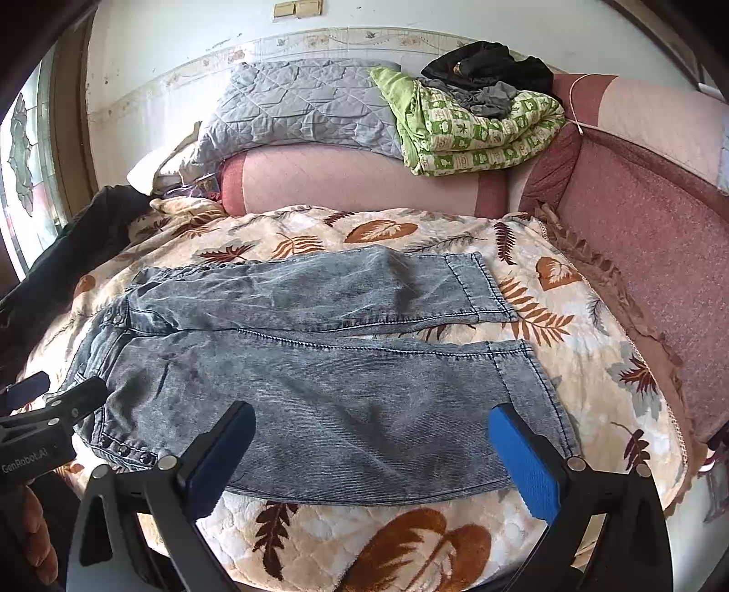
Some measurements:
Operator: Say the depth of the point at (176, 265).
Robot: Estimated at 46 cm.
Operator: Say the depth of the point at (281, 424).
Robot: Estimated at 23 cm.
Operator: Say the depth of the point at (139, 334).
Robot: Estimated at 30 cm.
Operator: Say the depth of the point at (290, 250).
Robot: Estimated at 48 cm.
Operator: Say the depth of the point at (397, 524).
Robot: Estimated at 18 cm.
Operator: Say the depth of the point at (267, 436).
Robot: Estimated at 22 cm.
